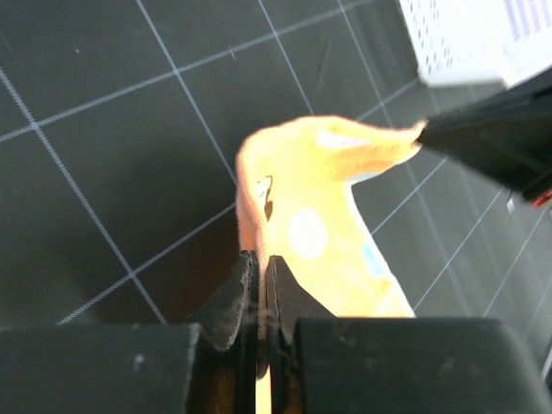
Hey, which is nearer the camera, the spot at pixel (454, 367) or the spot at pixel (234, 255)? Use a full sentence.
When the spot at pixel (454, 367) and the spot at pixel (234, 255) are compared by distance to the camera, the closer is the spot at pixel (454, 367).

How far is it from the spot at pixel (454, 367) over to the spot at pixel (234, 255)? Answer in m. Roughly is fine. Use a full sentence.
The actual distance between the spot at pixel (454, 367) and the spot at pixel (234, 255) is close to 0.26 meters.

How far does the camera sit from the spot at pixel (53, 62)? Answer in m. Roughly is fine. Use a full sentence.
Looking through the camera, the spot at pixel (53, 62) is about 0.23 meters away.

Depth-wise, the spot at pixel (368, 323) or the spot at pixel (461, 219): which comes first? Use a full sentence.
Between the spot at pixel (368, 323) and the spot at pixel (461, 219), the lens is nearest to the spot at pixel (368, 323).

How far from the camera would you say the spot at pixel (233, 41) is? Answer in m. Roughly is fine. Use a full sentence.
The distance between the lens and the spot at pixel (233, 41) is 0.31 meters.

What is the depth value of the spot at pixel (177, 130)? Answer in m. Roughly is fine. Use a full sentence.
The distance from the camera to the spot at pixel (177, 130) is 0.27 meters.

